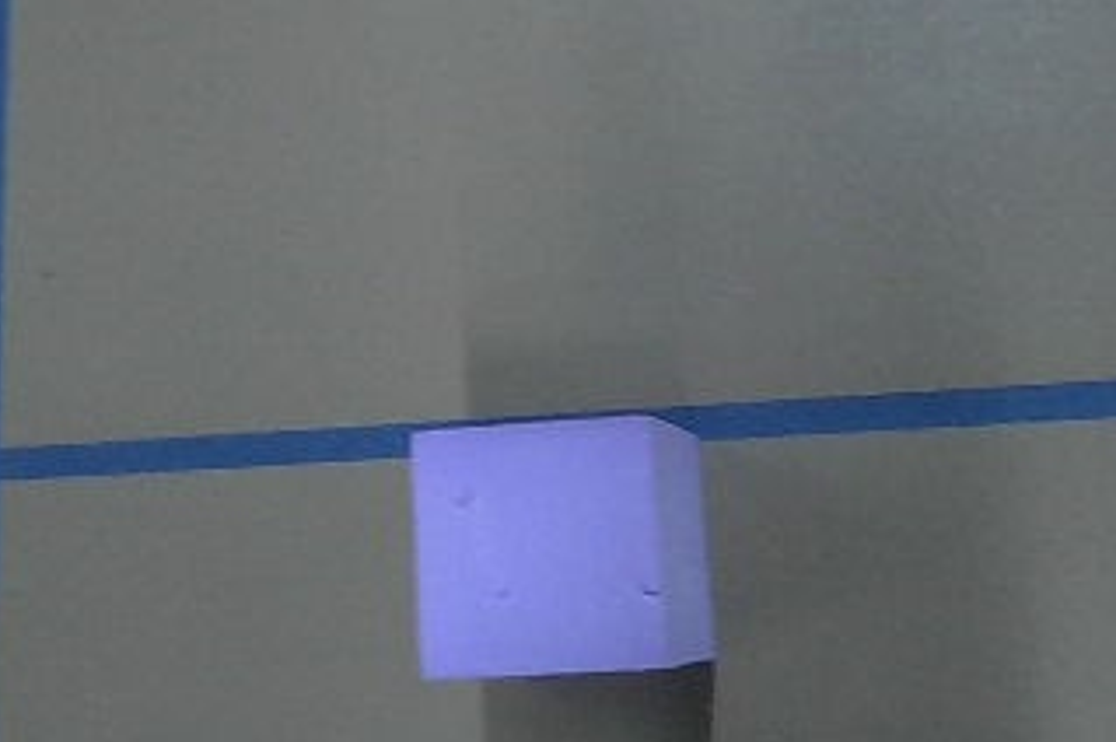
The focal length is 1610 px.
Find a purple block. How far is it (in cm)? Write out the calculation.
Location: (554, 530)
Edge pixels: (419, 554), (705, 540)
Size in the image = √((705 − 419)² + (554 − 540)²) = 286 px
Physical size ≈ 7.5 cm
Distance from the camera = focal length × physical size ÷ size in the image = 1610 × 7.5 ÷ 286 = 42.2 cm
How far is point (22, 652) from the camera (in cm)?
47.8
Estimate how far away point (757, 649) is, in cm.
43.5
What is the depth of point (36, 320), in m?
0.493
